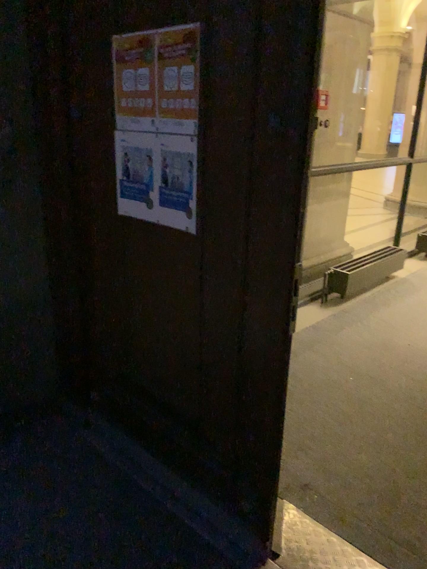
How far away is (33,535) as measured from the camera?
68.8 inches

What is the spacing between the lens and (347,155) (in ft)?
15.0

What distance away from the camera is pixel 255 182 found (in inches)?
52.1

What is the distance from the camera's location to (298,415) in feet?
8.50

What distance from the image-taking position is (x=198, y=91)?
4.58 feet

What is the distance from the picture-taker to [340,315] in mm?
3922

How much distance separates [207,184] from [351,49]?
3.60 m

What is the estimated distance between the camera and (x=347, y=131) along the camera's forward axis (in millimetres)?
4605

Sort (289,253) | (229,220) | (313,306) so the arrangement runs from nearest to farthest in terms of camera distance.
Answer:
(289,253) < (229,220) < (313,306)

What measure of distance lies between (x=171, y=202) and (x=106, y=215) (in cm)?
39

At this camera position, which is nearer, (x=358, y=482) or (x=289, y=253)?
(x=289, y=253)

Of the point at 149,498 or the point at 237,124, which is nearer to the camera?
the point at 237,124

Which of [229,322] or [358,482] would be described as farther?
[358,482]

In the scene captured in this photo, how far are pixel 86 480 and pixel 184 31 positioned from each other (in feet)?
5.75

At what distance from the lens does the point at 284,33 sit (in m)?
1.15

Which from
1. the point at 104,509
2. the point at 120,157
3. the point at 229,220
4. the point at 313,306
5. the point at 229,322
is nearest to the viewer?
the point at 229,220

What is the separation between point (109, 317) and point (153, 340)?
295mm

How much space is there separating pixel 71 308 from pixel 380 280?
3251 millimetres

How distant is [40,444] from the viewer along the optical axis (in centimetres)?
221

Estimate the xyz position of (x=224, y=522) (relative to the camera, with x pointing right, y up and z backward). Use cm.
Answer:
(4, -90, -175)

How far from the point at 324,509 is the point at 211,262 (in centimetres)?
120

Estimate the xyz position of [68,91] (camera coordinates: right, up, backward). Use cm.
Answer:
(-57, 75, -189)

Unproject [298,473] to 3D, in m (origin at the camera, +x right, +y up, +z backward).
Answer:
(0.39, -0.89, -2.14)
